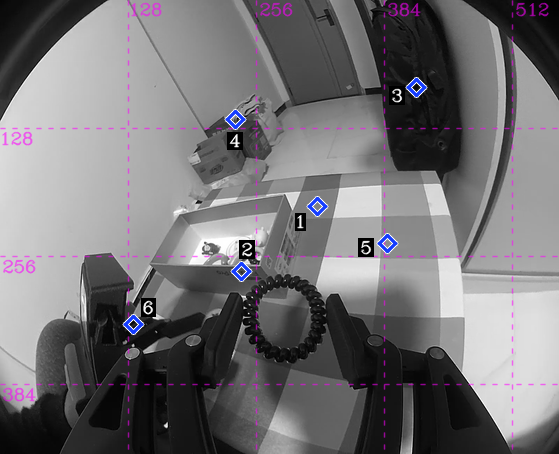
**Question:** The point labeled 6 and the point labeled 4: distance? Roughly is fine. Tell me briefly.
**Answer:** Roughly 1327 mm in a straight line.

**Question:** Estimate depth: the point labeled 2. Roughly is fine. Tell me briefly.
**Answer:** Maybe 192 mm.

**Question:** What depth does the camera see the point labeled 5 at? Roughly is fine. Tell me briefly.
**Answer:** Roughly 216 mm.

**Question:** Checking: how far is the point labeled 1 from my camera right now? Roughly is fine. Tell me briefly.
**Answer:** 298 mm.

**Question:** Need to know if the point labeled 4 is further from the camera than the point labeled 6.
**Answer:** yep

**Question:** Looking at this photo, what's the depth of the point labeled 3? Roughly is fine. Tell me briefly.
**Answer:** Its depth is about 256 mm.

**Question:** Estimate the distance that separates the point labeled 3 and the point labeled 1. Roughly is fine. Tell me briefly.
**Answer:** Somewhere around 297 mm.

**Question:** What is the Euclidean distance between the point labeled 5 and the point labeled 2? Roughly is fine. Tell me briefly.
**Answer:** 155 mm or so.

